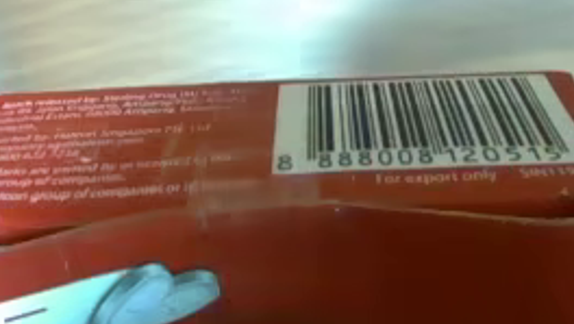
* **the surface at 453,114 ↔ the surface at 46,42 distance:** 0.231 m
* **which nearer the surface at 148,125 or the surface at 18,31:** The surface at 148,125
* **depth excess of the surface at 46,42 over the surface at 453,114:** 0.199 m
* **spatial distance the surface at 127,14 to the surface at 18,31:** 0.046 m
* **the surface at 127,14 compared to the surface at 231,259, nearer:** The surface at 231,259
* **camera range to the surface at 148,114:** 0.075 m
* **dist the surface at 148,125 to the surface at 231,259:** 0.020 m
